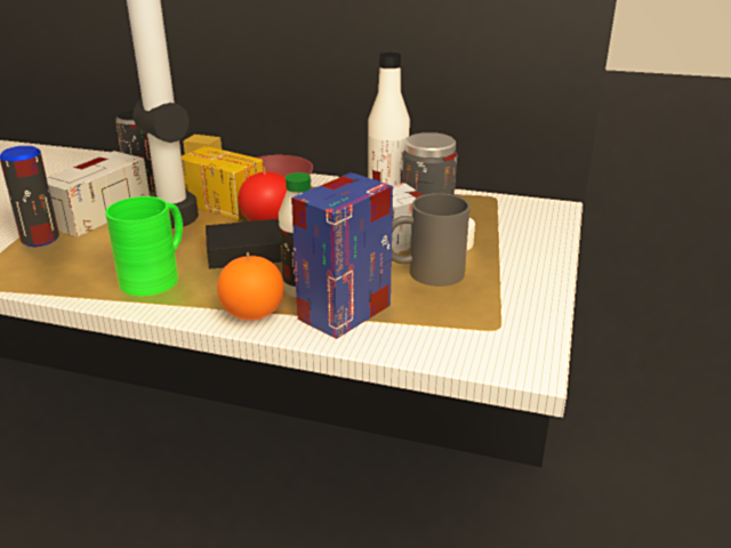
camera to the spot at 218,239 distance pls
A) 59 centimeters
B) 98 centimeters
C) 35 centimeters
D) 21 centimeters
B
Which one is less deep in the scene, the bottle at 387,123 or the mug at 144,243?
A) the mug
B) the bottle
A
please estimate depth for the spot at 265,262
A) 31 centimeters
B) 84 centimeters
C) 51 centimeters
B
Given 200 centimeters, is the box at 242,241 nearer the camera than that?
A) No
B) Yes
B
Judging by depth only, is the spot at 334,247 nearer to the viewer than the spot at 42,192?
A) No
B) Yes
B
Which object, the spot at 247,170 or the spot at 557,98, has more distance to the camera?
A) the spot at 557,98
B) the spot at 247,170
A
